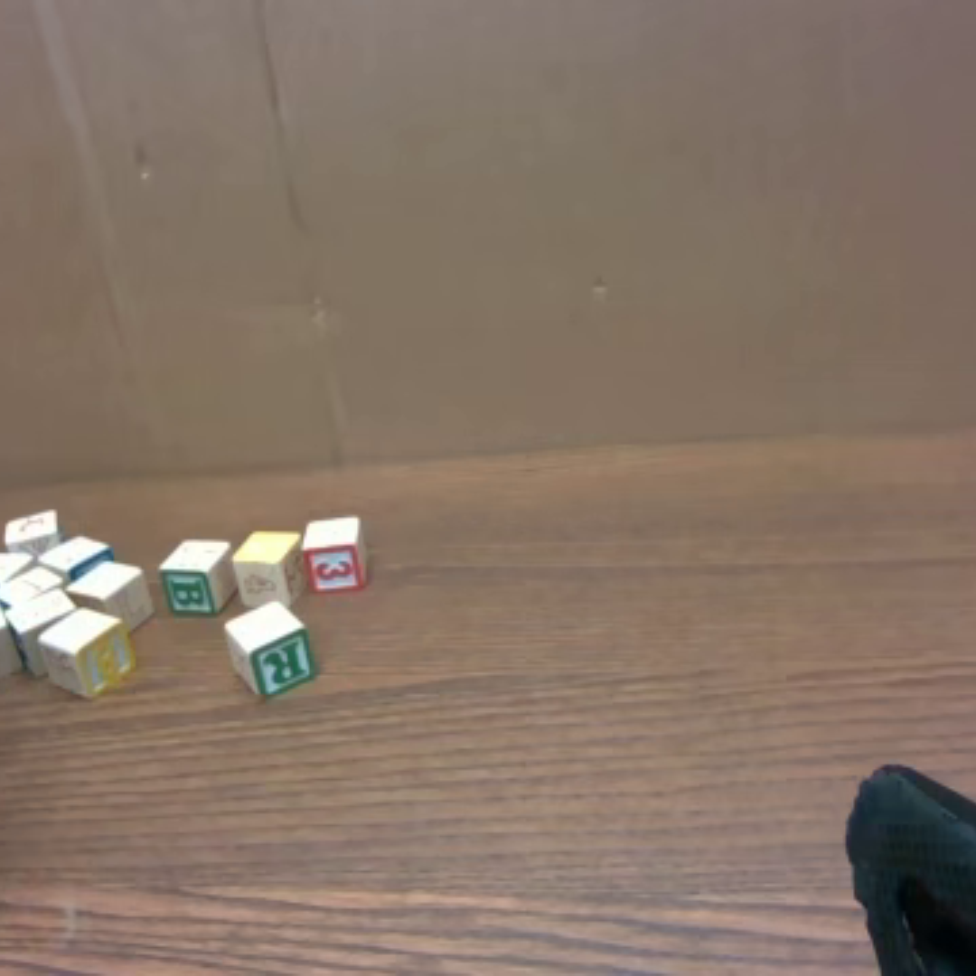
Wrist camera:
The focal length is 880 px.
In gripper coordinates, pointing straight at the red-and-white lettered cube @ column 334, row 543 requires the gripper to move down.
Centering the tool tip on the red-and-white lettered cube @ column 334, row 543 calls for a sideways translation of 6 cm left.
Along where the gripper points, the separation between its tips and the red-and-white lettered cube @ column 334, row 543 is 35 cm.
